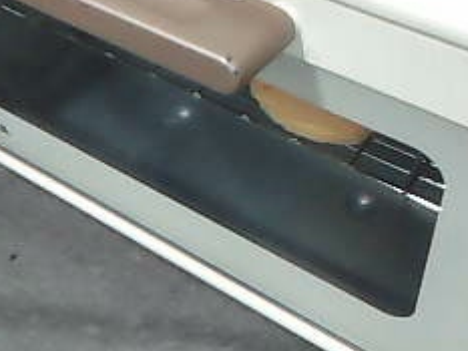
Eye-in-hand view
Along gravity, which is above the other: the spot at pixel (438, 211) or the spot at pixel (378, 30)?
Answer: The spot at pixel (378, 30)
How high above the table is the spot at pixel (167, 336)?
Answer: 0.0 cm
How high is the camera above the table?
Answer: 35.1 cm
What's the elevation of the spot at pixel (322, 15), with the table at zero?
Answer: 19.5 cm
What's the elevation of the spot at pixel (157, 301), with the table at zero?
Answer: 0.0 cm
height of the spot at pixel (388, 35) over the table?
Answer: 19.6 cm
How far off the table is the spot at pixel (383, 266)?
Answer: 8.4 cm
